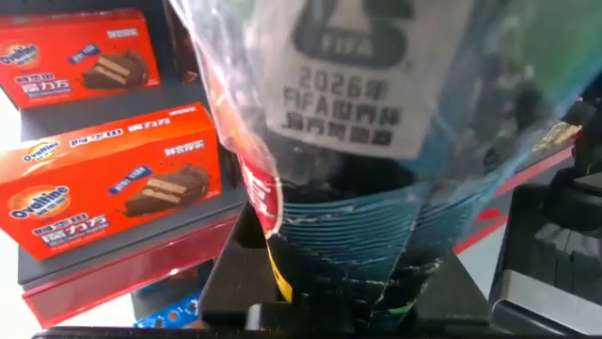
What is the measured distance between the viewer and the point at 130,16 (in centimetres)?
28.4

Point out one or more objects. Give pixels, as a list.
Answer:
- can (377, 141)

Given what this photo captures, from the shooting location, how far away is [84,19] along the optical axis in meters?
0.272

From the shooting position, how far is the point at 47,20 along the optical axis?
26.5 centimetres
